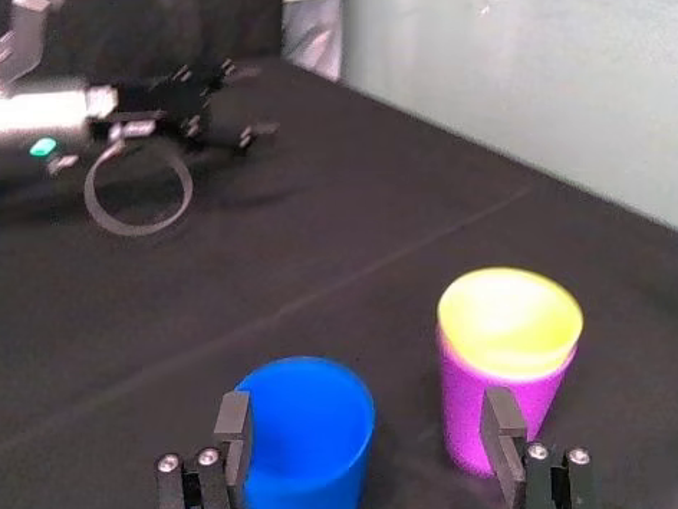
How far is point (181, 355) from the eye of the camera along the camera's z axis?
1.246 feet

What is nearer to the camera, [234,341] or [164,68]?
[234,341]

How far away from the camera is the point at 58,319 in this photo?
1.346ft

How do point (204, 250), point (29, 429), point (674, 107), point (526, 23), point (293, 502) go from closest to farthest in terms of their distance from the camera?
point (293, 502)
point (29, 429)
point (204, 250)
point (674, 107)
point (526, 23)

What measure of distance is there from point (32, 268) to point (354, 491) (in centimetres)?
35.5

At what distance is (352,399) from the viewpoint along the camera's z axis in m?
0.255

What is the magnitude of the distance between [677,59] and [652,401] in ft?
1.717

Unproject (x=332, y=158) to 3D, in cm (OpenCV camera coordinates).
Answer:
(-0.7, -10.5, 61.8)

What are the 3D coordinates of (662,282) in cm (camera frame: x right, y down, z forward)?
(24.6, 2.1, 43.1)

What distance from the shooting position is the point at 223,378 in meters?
0.362

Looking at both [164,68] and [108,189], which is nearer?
[108,189]

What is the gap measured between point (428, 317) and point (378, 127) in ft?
1.132

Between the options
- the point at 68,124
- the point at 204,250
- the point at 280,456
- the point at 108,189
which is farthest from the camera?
the point at 108,189

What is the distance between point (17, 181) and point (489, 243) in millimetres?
482

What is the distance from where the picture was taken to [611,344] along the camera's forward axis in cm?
38.0

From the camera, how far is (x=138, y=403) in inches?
13.67

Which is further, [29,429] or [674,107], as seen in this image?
[674,107]

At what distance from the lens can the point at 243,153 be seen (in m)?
0.462

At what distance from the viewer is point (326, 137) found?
2.183 ft

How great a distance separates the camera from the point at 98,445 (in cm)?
32.3

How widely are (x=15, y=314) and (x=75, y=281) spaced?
0.050 metres

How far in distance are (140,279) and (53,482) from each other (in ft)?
0.582

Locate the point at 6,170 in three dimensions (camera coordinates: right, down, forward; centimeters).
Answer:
(-36.5, -9.2, 60.9)
